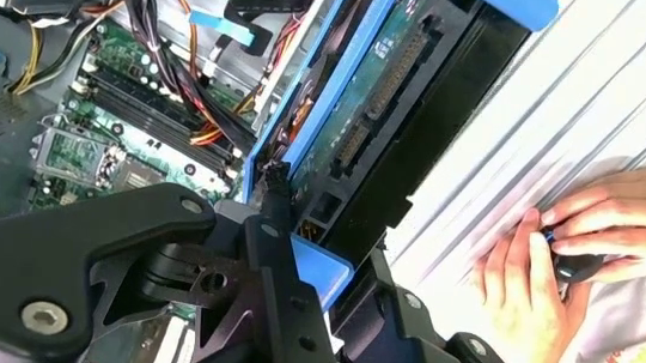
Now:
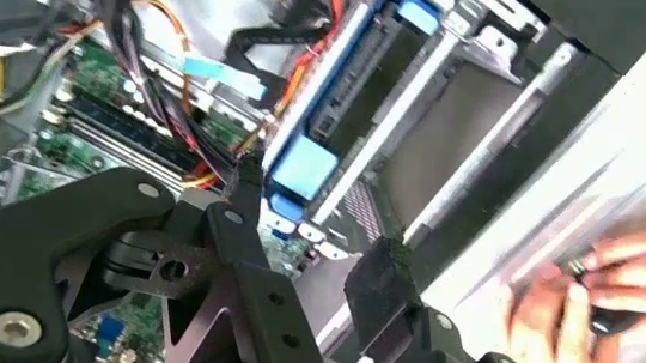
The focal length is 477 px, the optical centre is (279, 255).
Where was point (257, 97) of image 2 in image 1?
[248, 43]
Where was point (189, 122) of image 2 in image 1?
[196, 86]
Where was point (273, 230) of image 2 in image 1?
hidden
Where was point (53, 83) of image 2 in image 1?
[79, 58]
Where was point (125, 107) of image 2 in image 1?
[141, 78]
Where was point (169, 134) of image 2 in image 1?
[179, 100]
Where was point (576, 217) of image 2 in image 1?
[542, 176]
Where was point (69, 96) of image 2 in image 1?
[94, 67]
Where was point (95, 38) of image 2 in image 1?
[115, 19]
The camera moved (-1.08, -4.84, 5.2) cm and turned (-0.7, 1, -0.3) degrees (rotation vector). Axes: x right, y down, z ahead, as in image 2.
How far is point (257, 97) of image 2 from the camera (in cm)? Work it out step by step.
Match in image 1: (248, 43)
Lens distortion: small
Corrected for the turn = (248, 43) rotated by (0.7, -1, 0.3) degrees = (241, 36)
Shift in y = 36 - 97 = -61 px
Pixels from centre = 36 - 255 = -219 px
Depth = (focal length × move down - pixels from centre × move ahead) / shift = (477 × (-4.84) - (-219) × 5.2) / (-61) = (-2308.68 - (-1138.8)) / (-61) = -1169.88 / (-61) = 19.2 cm
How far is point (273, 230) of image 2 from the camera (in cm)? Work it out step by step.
Match in image 1: hidden, so can't triangulate
Estimated depth ≈ 39.9 cm
